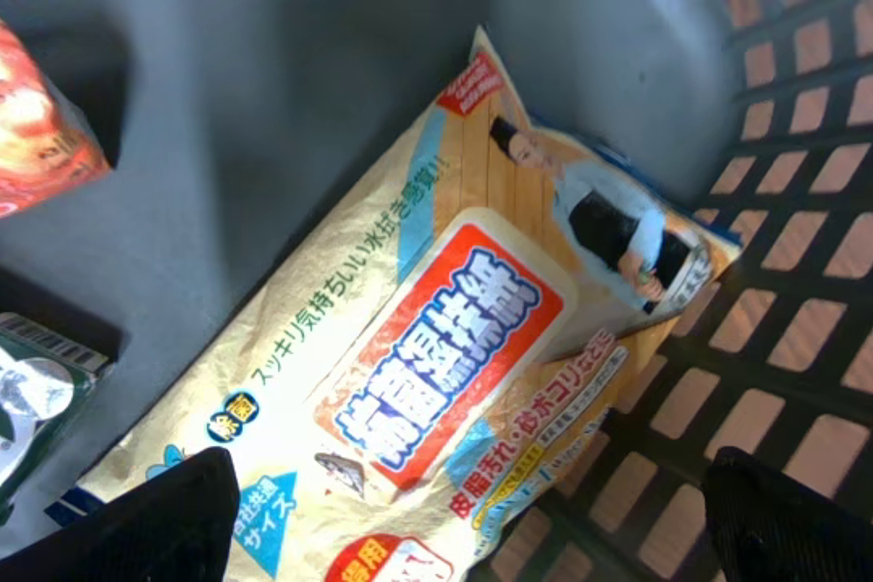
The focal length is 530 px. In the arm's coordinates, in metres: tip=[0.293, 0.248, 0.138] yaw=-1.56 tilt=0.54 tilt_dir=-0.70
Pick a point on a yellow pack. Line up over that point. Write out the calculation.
Yellow pack: at (403, 387)
Spot straight below the gripper: (374, 382)
Error right in the picture ≈ 0.009 m
Error up in the picture ≈ -0.002 m
Picture right, in the arm's axes = (cos(yaw), sin(yaw)) = (cos(-1.56), sin(-1.56)) = (0.011, -1.000)
Picture up, in the arm's axes = (-sin(yaw), cos(yaw)) = (1.000, 0.011)
Move = error right × picture right + error up × picture up = 0.009 × (0.011, -1.000) + (-0.002) × (1.000, 0.011) = (-0.002, -0.009) m
Target = tip + move = (0.293, 0.248) + (-0.002, -0.009) = (0.291, 0.239) m
Distance to move = √((-0.002)² + (-0.009)²) = 0.009 m
Lined up before moving (within 0.02 m)? 0.009 < 0.02, so yes
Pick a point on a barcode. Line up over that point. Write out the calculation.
Barcode: at (68, 350)
Spot straight below the gripper: (374, 382)
Error right in the picture ≈ -0.091 m
Error up in the picture ≈ 0.010 m
Picture right, in the arm's axes = (cos(yaw), sin(yaw)) = (cos(-1.56), sin(-1.56)) = (0.011, -1.000)
Picture up, in the arm's axes = (-sin(yaw), cos(yaw)) = (1.000, 0.011)
Move = error right × picture right + error up × picture up = -0.091 × (0.011, -1.000) + 0.010 × (1.000, 0.011) = (0.009, 0.091) m
Target = tip + move = (0.293, 0.248) + (0.009, 0.091) = (0.302, 0.339) m
Distance to move = √(0.009² + 0.091²) = 0.091 m
Lined up before moving (within 0.02 m)? 0.091 ≥ 0.02, so no
